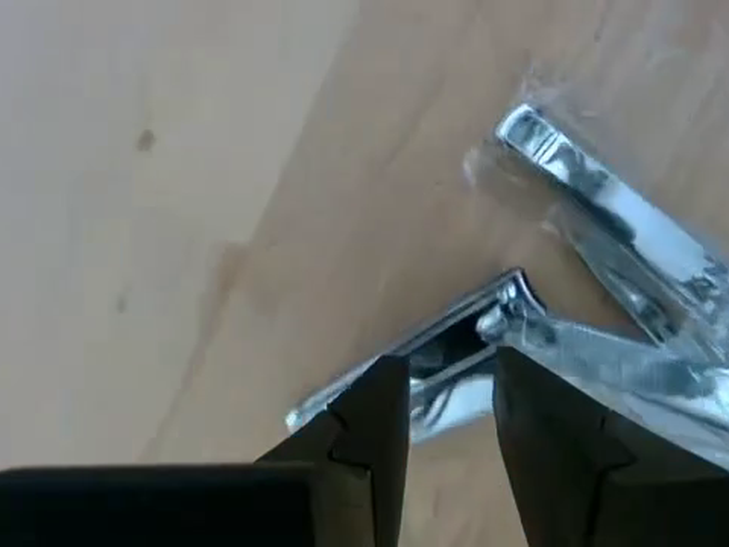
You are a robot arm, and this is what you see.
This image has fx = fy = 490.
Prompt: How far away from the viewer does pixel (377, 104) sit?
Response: 137 millimeters

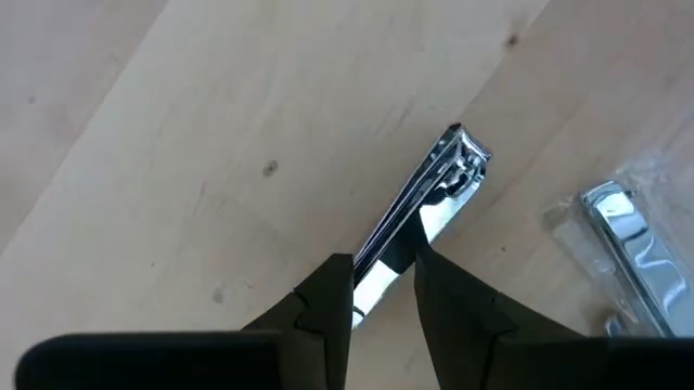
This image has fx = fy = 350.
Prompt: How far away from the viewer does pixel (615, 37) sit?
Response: 109 millimeters

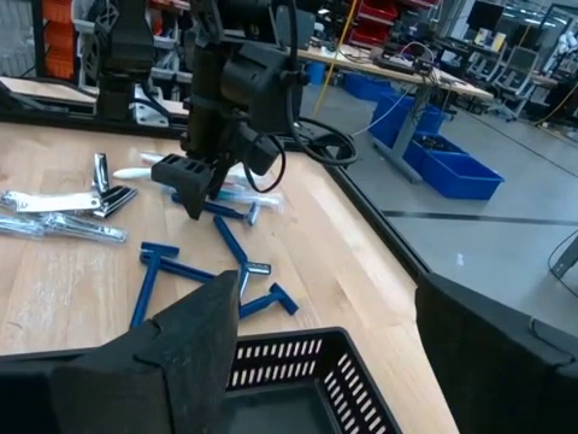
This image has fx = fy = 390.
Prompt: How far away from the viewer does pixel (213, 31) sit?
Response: 359 millimeters

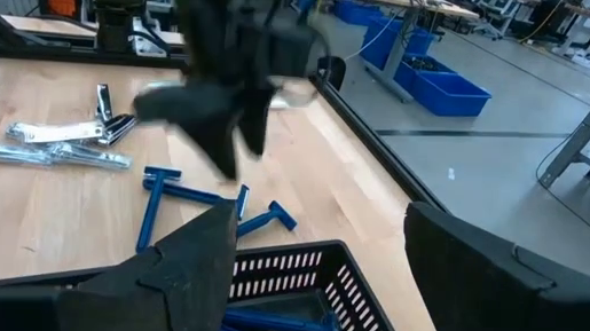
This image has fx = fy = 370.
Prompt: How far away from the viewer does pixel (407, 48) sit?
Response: 3306 millimeters

